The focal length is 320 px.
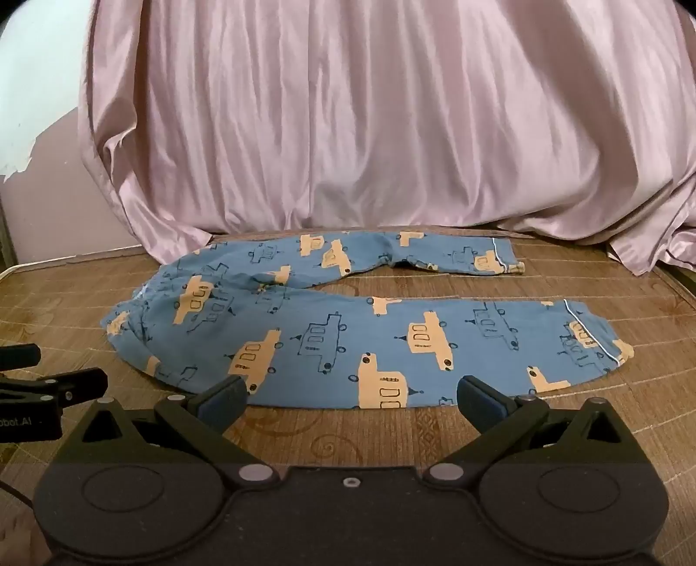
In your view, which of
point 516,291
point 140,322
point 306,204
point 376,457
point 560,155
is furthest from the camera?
point 306,204

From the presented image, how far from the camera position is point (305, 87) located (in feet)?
1.741

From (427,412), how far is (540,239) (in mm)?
495

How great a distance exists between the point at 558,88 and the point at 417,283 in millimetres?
453

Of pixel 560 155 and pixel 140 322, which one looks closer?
pixel 140 322

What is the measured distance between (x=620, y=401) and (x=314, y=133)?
23.73 inches

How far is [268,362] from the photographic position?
0.980 feet

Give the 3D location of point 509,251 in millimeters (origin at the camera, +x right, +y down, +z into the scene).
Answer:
(268, -79, 502)

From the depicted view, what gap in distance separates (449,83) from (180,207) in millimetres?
591

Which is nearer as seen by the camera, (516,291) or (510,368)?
(510,368)

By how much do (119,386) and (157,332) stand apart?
0.282 ft

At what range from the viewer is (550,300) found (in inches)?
15.05

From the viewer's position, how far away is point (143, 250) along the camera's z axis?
62.5 cm

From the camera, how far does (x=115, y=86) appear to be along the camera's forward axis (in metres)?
0.385

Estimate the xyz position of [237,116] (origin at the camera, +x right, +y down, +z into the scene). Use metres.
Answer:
(-0.226, -0.362, 0.545)

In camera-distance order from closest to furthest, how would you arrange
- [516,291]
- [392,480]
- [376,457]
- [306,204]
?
1. [392,480]
2. [376,457]
3. [516,291]
4. [306,204]

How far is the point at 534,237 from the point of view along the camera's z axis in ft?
1.871

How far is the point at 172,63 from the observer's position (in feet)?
1.433

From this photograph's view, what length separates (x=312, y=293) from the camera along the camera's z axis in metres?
0.413

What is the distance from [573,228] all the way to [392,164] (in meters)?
0.372

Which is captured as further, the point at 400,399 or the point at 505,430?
the point at 400,399

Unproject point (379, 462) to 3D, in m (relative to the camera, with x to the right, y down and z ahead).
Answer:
(0.020, 0.115, 0.207)

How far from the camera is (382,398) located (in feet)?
0.845
